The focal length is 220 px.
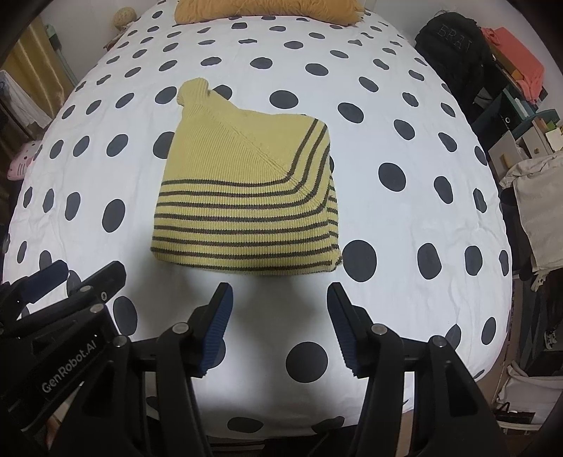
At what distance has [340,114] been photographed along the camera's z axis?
1.259 ft

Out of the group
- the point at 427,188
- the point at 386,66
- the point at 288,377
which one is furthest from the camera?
the point at 386,66

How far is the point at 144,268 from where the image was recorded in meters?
0.275

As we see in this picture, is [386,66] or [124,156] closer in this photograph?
[124,156]

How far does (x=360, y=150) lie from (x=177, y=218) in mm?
323

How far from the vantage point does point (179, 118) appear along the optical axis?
0.358 meters

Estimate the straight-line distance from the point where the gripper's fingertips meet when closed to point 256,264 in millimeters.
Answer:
139

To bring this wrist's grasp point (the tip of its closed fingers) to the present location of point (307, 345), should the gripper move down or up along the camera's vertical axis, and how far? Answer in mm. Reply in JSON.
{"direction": "down", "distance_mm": 116}

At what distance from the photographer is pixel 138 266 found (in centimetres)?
27.5

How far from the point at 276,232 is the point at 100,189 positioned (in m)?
0.350

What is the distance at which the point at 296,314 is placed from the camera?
10.68 inches

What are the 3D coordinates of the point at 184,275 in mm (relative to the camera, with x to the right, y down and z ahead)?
(-129, 60, 277)

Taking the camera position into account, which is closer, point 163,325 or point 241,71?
point 163,325

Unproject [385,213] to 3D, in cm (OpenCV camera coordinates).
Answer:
(17.5, -2.8, 32.3)

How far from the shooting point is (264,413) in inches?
8.92

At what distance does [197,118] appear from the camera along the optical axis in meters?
0.275

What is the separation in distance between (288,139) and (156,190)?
22.2 centimetres

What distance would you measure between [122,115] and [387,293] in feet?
2.145

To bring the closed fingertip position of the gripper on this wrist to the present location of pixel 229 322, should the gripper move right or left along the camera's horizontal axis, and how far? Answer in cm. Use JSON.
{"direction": "left", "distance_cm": 6.5}

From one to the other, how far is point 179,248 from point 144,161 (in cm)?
20.2

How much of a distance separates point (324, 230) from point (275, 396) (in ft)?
0.777

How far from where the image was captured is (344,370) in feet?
0.821

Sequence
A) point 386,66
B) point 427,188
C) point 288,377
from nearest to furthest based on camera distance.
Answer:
point 288,377
point 427,188
point 386,66

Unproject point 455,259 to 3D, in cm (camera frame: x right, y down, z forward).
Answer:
(33.4, 5.3, 30.7)

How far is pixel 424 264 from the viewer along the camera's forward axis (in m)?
0.301

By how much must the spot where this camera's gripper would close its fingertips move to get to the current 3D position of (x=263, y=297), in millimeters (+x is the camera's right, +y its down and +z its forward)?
(-21, 50, 146)

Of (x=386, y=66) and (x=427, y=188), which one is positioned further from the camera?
(x=386, y=66)
